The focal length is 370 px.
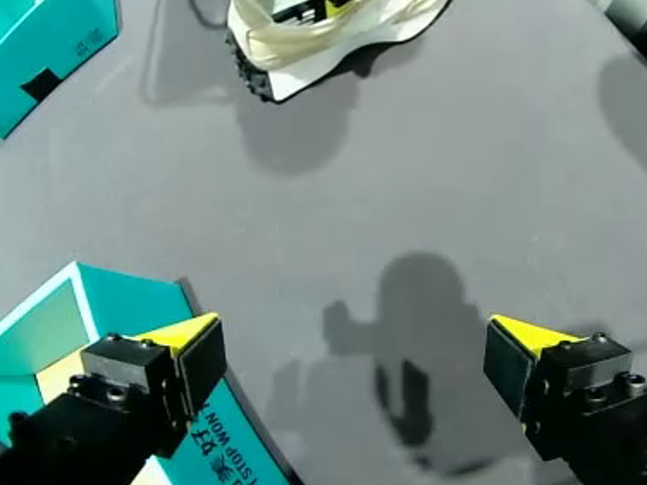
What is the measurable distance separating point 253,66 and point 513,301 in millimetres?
341

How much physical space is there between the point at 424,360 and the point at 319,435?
115 millimetres

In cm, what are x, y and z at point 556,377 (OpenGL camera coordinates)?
(5.0, -3.2, -6.5)

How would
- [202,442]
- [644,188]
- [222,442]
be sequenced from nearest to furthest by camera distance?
[202,442], [222,442], [644,188]

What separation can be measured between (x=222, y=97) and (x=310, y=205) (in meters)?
0.165

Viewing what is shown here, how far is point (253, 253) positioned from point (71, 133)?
33.9cm

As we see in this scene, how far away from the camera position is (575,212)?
0.933ft

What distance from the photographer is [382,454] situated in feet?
0.921

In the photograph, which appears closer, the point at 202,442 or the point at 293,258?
the point at 202,442

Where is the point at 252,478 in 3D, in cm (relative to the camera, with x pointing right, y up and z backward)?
(-6.2, -18.9, -24.2)

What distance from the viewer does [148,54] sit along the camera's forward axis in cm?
40.6

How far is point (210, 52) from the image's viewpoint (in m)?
0.385

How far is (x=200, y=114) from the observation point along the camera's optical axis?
0.369 m

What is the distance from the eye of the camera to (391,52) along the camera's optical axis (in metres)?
0.345

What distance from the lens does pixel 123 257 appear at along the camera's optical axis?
35.5 cm

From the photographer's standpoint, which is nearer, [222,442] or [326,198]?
[222,442]

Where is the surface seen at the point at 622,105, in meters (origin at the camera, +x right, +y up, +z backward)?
(0.337, 0.145, -0.288)

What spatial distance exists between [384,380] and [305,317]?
87 millimetres

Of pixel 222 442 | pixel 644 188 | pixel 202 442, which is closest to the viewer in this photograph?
pixel 202 442

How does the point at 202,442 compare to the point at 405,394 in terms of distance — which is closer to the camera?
the point at 202,442

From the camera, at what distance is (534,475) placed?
9.84 inches

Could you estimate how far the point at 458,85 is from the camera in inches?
12.84

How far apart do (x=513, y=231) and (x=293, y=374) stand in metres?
0.232
